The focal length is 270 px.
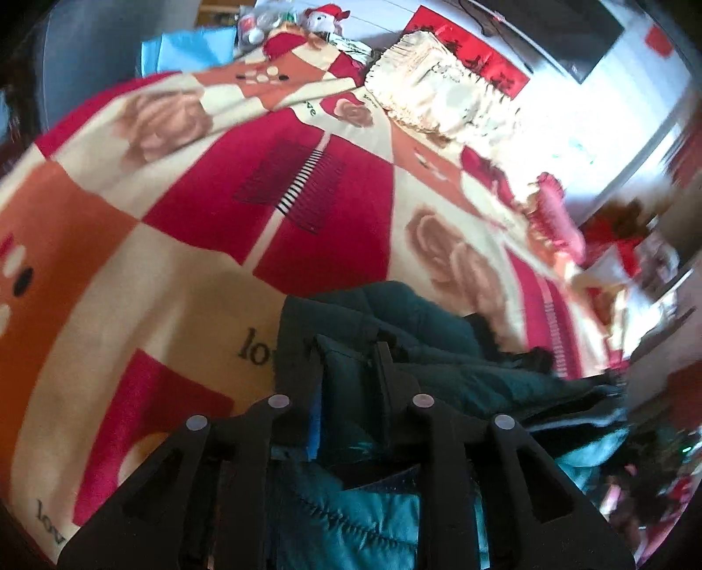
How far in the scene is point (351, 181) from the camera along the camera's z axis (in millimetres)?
355

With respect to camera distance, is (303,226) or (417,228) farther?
(417,228)

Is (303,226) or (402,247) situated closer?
(303,226)

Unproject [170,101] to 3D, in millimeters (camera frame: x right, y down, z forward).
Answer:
(-262, -274, 265)

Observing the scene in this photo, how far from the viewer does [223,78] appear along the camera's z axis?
0.392m

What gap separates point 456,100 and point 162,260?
913 mm

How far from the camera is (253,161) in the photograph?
0.298m

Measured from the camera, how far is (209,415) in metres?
0.156

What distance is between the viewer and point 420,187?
43.6 centimetres

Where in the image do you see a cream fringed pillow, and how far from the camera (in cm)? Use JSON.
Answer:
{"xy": [438, 96], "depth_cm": 66.2}

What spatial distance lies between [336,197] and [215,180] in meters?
0.148

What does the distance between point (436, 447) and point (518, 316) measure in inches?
15.57

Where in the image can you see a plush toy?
[324, 17]

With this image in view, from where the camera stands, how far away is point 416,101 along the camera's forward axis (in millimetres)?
667

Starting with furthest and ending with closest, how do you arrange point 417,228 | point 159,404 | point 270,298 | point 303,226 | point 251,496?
point 417,228 → point 303,226 → point 270,298 → point 159,404 → point 251,496

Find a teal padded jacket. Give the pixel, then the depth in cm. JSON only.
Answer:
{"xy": [407, 319], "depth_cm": 21.5}

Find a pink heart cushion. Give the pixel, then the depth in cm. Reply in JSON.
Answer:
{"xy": [557, 215], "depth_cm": 74.3}

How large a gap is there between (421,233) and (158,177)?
0.343 metres

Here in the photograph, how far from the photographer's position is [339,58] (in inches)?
22.85

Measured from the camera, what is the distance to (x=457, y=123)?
0.704 m

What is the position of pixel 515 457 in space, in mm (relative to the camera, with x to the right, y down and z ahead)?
(45, 46, 51)
